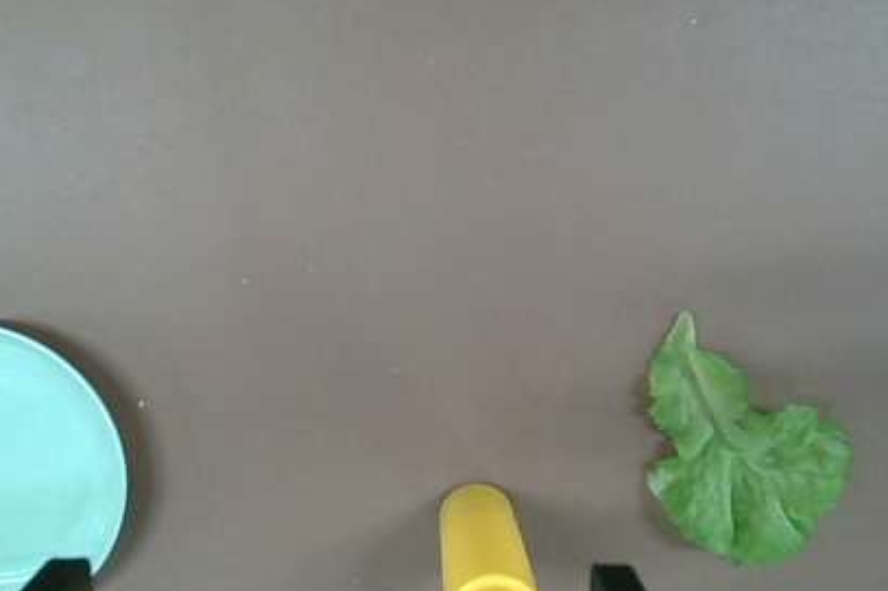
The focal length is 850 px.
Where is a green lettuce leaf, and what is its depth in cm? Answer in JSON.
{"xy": [751, 478], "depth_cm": 53.2}
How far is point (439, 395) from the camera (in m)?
0.540
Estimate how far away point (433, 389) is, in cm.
53.9
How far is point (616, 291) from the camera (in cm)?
52.9
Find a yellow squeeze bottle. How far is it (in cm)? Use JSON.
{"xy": [489, 583], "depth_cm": 41.6}
